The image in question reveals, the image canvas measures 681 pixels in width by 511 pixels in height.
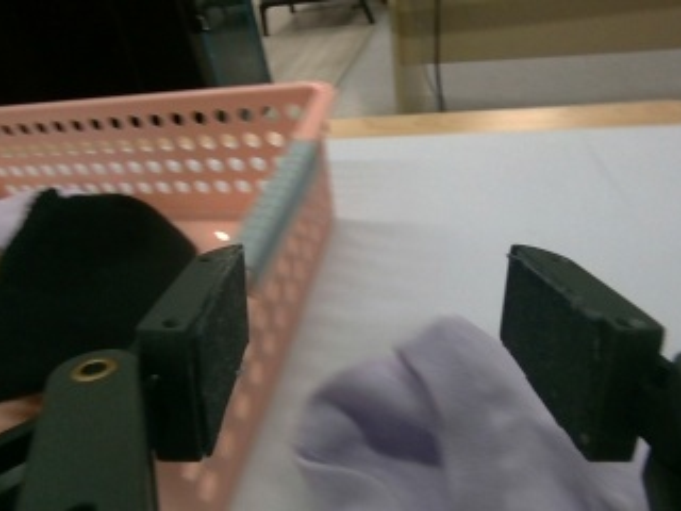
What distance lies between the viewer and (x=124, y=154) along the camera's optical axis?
0.299 meters

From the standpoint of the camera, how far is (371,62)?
236.2 centimetres

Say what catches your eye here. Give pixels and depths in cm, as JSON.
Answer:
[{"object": "black cloth", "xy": [60, 288], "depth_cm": 21.6}]

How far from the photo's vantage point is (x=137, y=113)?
27.9 cm

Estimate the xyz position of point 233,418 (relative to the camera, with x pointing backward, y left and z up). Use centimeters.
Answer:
(-17.1, 4.0, -6.0)

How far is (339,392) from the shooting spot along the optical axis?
0.574 ft

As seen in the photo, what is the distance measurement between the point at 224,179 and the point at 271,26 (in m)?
3.401

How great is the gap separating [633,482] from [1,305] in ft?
0.849

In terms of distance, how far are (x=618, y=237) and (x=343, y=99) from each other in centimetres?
197.6

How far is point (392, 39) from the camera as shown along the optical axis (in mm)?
1361

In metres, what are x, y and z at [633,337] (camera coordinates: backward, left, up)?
(-0.068, -0.043, -0.012)

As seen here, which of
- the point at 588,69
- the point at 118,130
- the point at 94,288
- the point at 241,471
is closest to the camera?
the point at 241,471

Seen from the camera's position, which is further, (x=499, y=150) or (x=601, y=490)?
(x=499, y=150)

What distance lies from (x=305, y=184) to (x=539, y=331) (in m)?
0.118

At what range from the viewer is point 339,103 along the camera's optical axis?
2.052 metres

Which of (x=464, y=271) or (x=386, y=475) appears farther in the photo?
(x=464, y=271)

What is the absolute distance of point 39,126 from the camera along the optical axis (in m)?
0.304

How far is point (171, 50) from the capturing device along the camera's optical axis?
1308 millimetres
